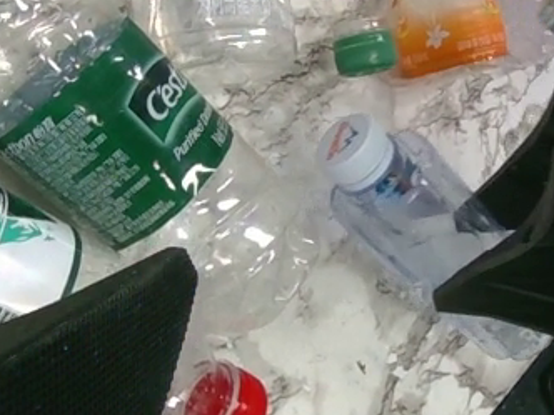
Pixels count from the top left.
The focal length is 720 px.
Query: What's the depth of point (257, 74) in this frame?
A) 0.37 m
B) 1.38 m
C) 0.71 m
Result: A)
Query: Range to point (478, 54)?
A) 0.40 m
B) 0.05 m
C) 0.10 m
D) 0.20 m
Result: A)
Query: please estimate depth for point (152, 185)
A) 0.25 m
B) 0.45 m
Result: A)
Query: If you stretched a string from point (34, 109) straight to point (7, 179), how long would it be?
A) 0.04 m
B) 0.09 m
C) 0.02 m
Result: A)
Query: What's the range from the camera to point (387, 209)?
A) 0.15 m
B) 0.33 m
Result: B)
Query: Of point (282, 44) and point (34, 109), which sits deeper in the scene?
A) point (282, 44)
B) point (34, 109)
Result: A)
